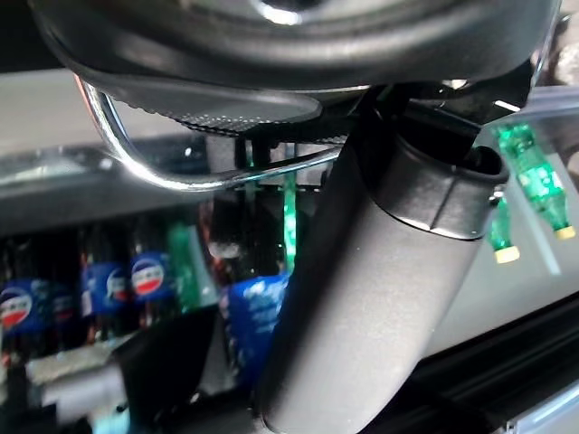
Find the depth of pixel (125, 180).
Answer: 31.2 cm
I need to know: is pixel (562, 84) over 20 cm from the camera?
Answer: yep
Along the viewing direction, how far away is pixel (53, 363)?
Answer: 37.2 cm
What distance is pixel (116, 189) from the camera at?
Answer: 32.6 cm
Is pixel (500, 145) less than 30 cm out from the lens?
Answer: nope
